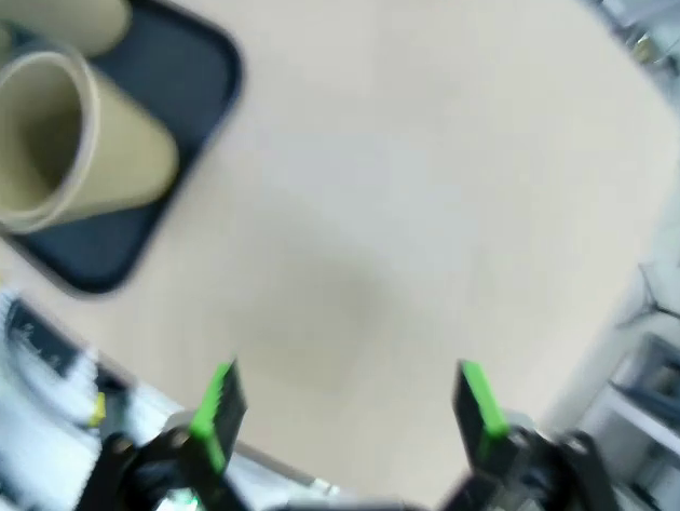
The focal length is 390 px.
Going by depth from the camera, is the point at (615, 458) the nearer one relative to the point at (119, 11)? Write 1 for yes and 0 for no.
0
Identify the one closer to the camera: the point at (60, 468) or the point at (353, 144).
point at (353, 144)
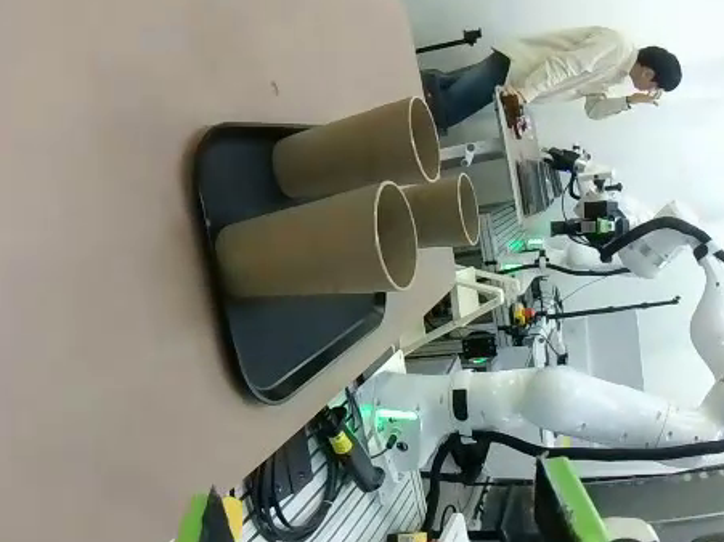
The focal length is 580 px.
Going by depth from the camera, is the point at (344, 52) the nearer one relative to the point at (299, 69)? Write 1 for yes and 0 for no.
0
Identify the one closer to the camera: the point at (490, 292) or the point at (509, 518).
point at (490, 292)
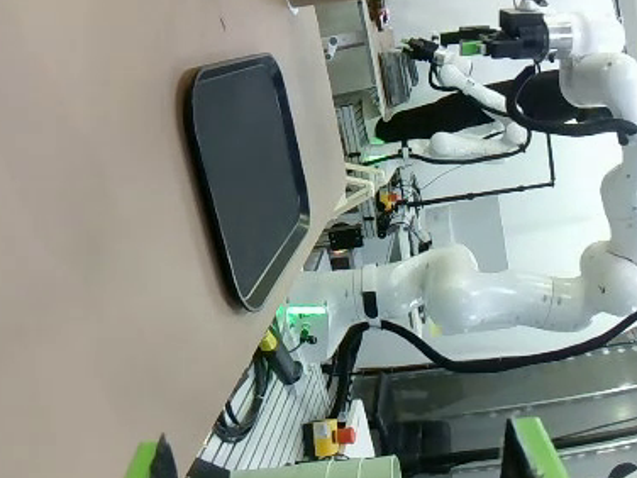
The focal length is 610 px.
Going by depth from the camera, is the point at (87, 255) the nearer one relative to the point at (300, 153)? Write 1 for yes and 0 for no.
1
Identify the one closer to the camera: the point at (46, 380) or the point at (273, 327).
point at (46, 380)
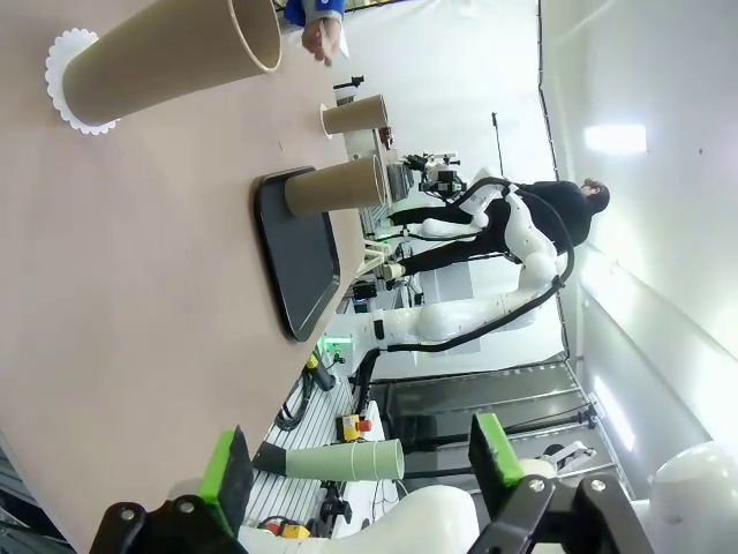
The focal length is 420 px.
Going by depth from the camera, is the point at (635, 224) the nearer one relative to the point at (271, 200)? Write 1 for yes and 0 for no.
0
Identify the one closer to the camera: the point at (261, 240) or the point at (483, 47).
point at (261, 240)
